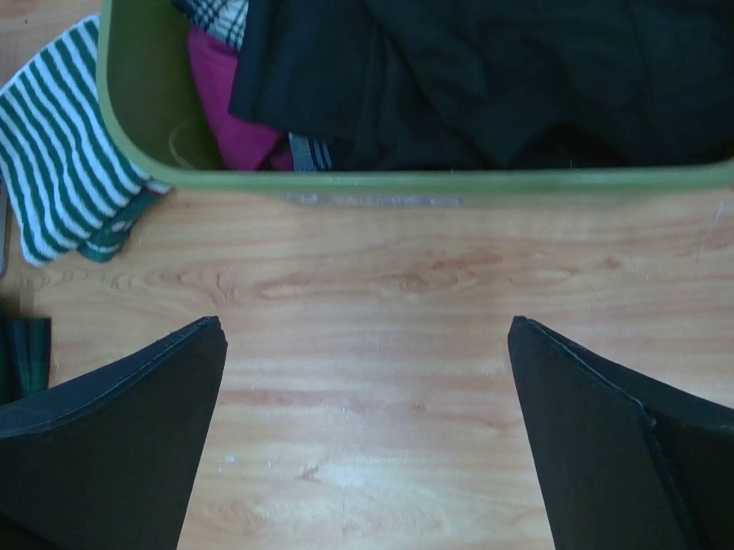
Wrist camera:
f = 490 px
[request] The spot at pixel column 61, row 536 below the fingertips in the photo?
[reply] yes
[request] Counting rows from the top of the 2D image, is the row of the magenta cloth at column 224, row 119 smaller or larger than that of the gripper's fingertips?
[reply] smaller
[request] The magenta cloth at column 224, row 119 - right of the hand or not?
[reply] no
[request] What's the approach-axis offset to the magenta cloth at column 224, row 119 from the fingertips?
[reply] around 202 millimetres
